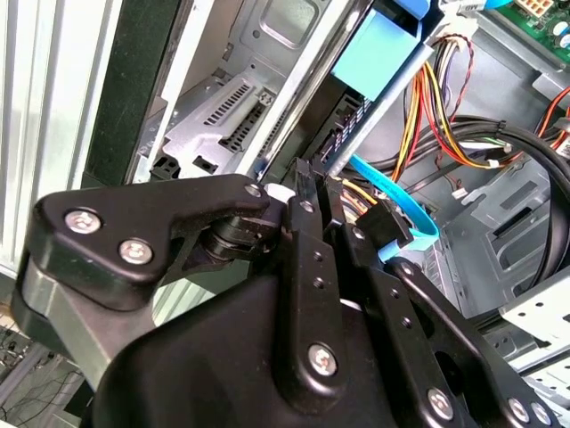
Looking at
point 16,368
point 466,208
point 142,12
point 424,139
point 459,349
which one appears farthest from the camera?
point 16,368

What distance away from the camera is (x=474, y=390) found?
8.6cm

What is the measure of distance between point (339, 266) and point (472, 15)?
0.224 metres

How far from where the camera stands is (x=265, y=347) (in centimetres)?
7.0

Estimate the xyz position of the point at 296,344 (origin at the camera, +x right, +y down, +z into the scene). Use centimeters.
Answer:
(0.2, 2.5, 6.5)

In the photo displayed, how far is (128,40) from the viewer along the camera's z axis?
126mm

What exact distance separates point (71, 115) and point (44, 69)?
0.149ft

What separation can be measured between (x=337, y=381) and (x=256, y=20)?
10.79 inches

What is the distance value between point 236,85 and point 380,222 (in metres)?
0.185

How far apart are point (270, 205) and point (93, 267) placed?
0.219 feet

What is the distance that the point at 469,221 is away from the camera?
29.9cm

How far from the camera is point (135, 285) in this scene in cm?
6.6

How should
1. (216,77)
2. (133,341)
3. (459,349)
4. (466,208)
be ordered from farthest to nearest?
(466,208)
(216,77)
(459,349)
(133,341)

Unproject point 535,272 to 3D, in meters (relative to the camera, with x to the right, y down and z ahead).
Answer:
(0.154, 0.037, 0.213)

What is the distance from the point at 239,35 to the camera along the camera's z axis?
277mm

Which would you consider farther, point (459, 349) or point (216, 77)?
point (216, 77)

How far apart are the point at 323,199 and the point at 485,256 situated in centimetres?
18.3

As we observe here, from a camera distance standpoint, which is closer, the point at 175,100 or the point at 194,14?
the point at 194,14

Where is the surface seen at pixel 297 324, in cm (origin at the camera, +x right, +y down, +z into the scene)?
(0.3, 2.2, 7.0)

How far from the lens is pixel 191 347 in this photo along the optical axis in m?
0.062

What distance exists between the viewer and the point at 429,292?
112 mm

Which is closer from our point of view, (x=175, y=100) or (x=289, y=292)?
(x=289, y=292)

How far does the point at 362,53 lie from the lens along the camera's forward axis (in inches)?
5.12
